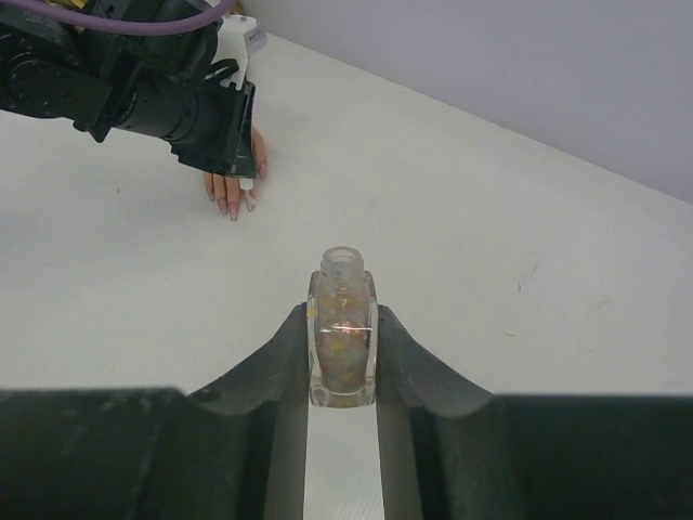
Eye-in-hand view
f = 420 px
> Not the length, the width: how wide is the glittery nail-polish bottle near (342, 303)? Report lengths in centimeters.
around 2 centimeters
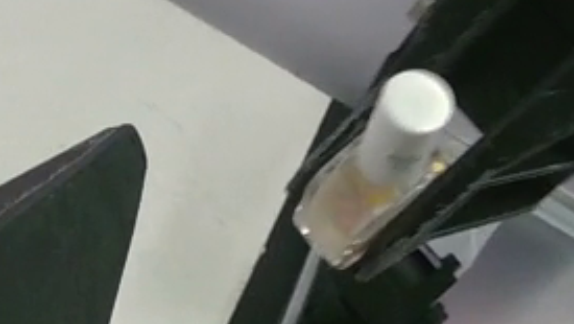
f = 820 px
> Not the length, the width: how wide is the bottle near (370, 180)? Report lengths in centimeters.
around 2 centimeters
